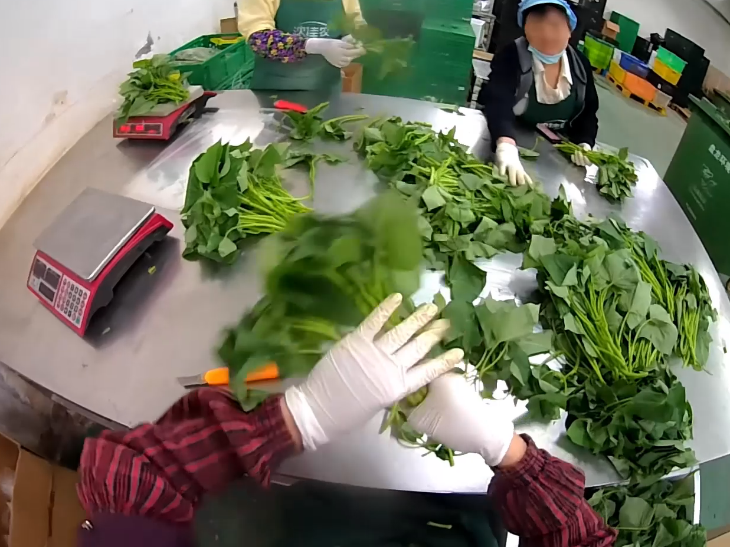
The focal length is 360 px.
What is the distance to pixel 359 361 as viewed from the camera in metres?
0.306

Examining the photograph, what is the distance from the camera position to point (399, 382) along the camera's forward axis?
0.306 metres

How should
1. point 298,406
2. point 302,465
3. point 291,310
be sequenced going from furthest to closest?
1. point 302,465
2. point 291,310
3. point 298,406

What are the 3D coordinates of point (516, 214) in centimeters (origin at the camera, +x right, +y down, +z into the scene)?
(35.9, -14.0, 79.8)

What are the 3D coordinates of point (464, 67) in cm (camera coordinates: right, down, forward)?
(77.4, -161.3, 242.2)

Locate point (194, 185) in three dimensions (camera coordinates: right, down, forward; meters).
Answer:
(-0.357, -0.185, 0.686)

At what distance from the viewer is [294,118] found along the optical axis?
1.022m

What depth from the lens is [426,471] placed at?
19.28 inches

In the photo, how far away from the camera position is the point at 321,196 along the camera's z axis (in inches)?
34.82

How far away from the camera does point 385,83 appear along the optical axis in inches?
99.80

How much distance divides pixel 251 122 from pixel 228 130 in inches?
3.42

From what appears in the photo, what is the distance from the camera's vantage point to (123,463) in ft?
0.729

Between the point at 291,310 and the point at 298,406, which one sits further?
the point at 291,310

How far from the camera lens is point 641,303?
600 mm

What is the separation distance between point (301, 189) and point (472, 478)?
2.684ft

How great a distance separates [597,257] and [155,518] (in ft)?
2.718

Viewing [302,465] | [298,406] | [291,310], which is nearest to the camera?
[298,406]

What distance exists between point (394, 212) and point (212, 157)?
0.529 m

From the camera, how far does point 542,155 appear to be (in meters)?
1.179

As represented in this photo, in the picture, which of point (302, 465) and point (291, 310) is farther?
point (302, 465)

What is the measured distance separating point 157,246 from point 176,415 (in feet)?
1.735

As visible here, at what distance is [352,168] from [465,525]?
0.869 meters
